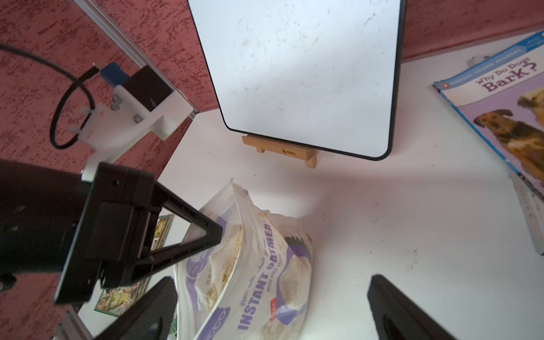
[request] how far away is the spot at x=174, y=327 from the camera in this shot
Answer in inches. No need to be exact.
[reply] ~14 inches
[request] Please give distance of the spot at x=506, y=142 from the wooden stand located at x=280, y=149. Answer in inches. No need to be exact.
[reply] ~13 inches
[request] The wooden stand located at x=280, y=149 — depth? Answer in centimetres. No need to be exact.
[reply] ~42 centimetres
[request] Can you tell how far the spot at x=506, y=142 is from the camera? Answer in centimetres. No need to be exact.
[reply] ~27 centimetres
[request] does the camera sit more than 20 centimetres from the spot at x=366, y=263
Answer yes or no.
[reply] Yes
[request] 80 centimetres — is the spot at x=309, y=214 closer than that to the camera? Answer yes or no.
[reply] Yes
